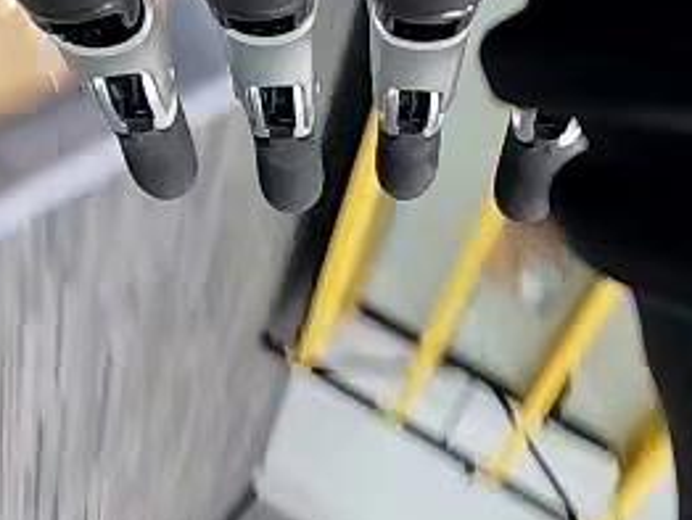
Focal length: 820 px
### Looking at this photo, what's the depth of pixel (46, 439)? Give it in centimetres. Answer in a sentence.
From where the picture was taken, pixel (46, 439) is about 137 centimetres away.

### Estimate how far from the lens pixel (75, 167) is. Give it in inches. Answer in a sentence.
The estimated depth of pixel (75, 167) from the camera is 17 inches.

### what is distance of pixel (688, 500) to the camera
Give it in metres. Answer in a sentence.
From where the picture was taken, pixel (688, 500) is about 0.07 metres away.

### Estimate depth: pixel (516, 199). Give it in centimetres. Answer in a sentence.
Pixel (516, 199) has a depth from the camera of 18 centimetres.

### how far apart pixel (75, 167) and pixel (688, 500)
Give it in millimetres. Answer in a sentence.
Measured point to point, pixel (75, 167) and pixel (688, 500) are 414 millimetres apart.

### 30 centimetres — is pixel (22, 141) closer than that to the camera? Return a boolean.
False

